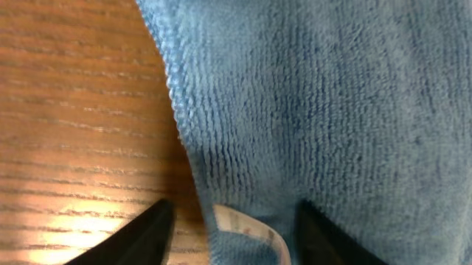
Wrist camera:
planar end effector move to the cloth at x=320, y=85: 3.2 cm to the right, 5.0 cm up
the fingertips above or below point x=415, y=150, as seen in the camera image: below
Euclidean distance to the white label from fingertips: 0.2 cm
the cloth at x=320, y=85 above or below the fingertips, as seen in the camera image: above
